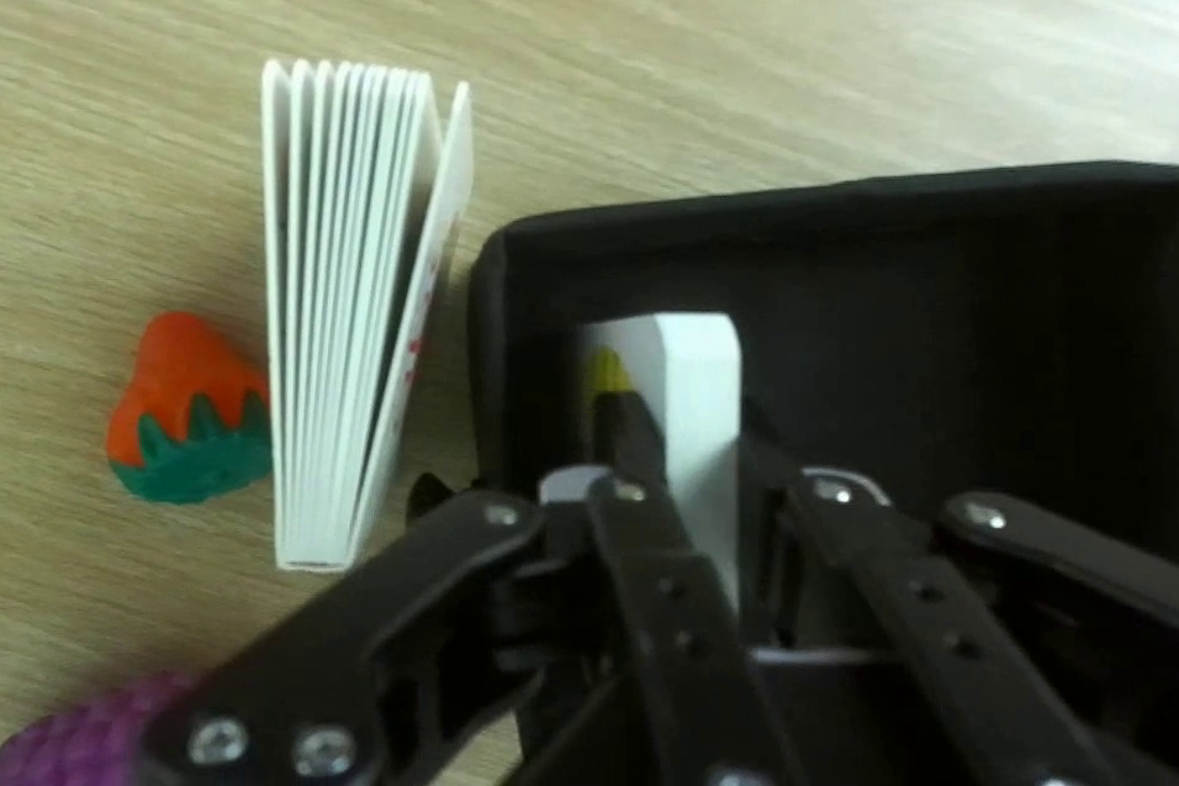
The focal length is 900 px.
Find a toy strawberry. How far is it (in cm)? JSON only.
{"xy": [189, 411], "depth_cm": 21.1}
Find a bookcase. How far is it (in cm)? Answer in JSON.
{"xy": [1014, 355], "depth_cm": 25.9}
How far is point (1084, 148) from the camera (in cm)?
26.5
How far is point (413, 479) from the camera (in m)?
0.258
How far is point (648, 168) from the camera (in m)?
0.259
